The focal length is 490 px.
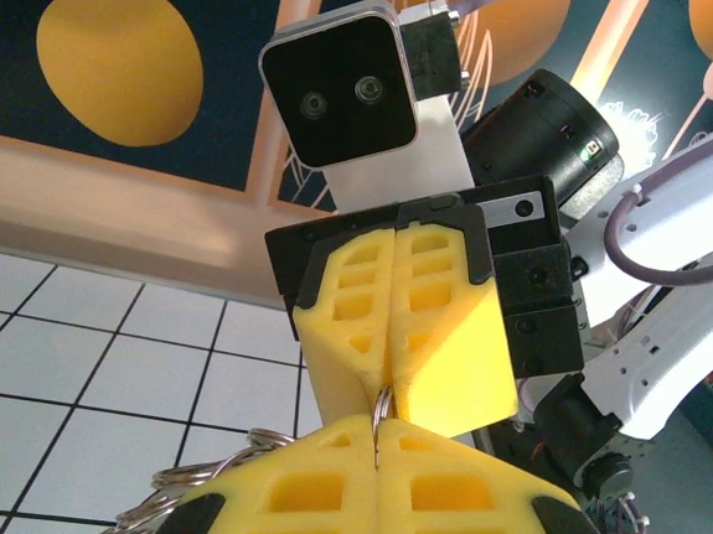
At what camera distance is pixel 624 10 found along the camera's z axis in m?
0.540

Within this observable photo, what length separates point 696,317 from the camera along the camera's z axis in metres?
0.362

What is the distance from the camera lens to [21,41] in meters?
0.534

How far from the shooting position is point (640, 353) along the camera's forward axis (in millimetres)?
388

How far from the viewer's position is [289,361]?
565mm

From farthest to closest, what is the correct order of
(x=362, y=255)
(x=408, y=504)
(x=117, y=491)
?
(x=117, y=491)
(x=362, y=255)
(x=408, y=504)

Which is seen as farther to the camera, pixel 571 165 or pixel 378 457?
pixel 571 165

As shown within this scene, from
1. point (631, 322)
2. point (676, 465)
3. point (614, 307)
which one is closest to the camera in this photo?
point (614, 307)

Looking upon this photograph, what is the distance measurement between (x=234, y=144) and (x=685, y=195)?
1.600 feet

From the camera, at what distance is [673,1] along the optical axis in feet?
1.762

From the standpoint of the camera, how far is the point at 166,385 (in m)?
0.487

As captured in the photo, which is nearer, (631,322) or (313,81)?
(313,81)

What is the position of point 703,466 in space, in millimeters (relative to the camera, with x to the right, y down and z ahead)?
(442, 254, 610)

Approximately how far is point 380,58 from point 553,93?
4.95 inches

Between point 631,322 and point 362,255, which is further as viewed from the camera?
point 631,322

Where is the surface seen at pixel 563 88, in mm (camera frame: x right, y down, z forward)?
(100, -86, 232)

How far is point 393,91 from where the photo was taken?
150 millimetres

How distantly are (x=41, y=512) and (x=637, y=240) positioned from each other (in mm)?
445

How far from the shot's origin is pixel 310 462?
0.241 feet

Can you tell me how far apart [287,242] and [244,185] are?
487mm

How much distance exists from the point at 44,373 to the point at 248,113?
350 mm

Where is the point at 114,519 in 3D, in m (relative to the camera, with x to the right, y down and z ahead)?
(-0.183, 0.191, 0.372)

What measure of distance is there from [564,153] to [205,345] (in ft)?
1.448
